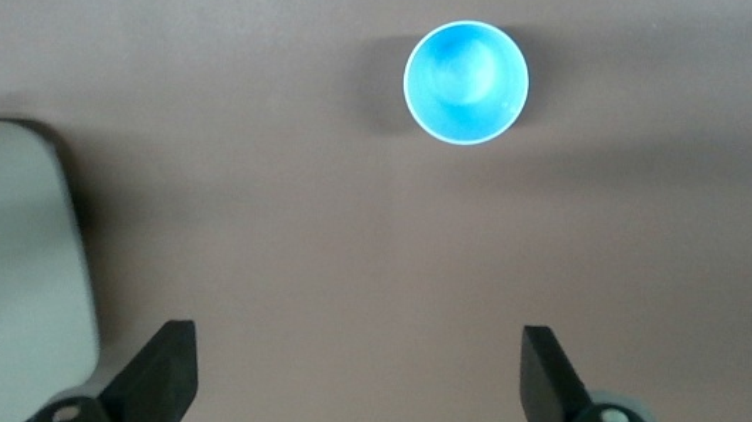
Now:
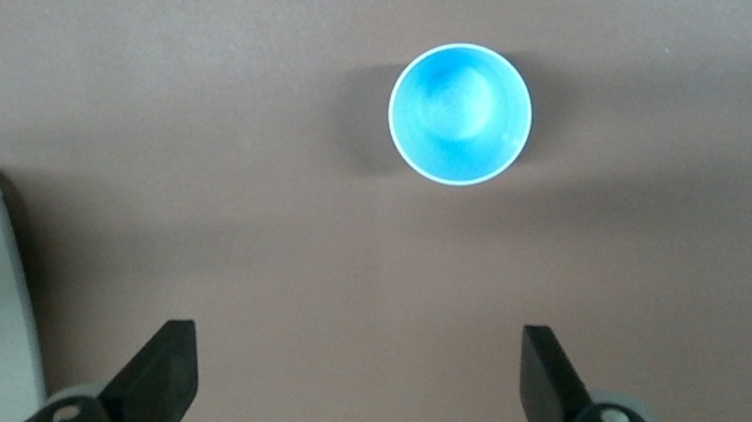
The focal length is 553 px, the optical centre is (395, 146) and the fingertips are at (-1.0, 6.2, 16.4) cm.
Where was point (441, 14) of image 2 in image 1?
out of view
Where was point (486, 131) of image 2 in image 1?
[489, 97]
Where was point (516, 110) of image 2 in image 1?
[515, 79]
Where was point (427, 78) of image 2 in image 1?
[437, 50]
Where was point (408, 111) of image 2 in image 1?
[421, 79]
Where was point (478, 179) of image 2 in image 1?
[480, 140]
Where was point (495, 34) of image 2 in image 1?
[499, 9]
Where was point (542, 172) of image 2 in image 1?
[538, 134]
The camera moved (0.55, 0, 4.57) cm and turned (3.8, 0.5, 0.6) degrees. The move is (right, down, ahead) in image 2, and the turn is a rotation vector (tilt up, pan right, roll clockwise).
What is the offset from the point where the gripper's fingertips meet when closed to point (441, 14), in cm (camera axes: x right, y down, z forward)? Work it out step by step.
In image 1: out of view, so can't triangulate
Depth ≈ 37.3 cm
Right of the camera = (x − centre x) × depth ÷ focal length = (441 − 395) × 37.3 ÷ 553 = 3.1 cm
Down from the camera = (y − centre y) × depth ÷ focal length = (14 − 146) × 37.3 ÷ 553 = -8.9 cm
Offset = (right, down, depth) − fingertips = (3.1, -8.9, 37.3) − (-1.0, 6.2, 16.4) = (4.1, -15.1, 20.9) cm
Is that point where the fingertips would close? no
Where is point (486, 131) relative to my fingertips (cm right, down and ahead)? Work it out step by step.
In image 1: (489, 97)
Lens distortion: small
Corrected for the turn = (489, 97) rotated by (-3.8, -0.5, -0.6) degrees = (483, 133)
Parallax in x = 483 − 486 = -3 px, too small to triangulate
Depth ≈ 37.1 cm
Right of the camera = (x − centre x) × depth ÷ focal length = (486 − 395) × 37.1 ÷ 553 = 6.1 cm
Down from the camera = (y − centre y) × depth ÷ focal length = (131 − 146) × 37.1 ÷ 553 = -1.0 cm
Offset = (right, down, depth) − fingertips = (6.1, -1.0, 37.1) − (-1.0, 6.2, 16.4) = (7.1, -7.2, 20.7) cm
Is that point where the fingertips would close? no
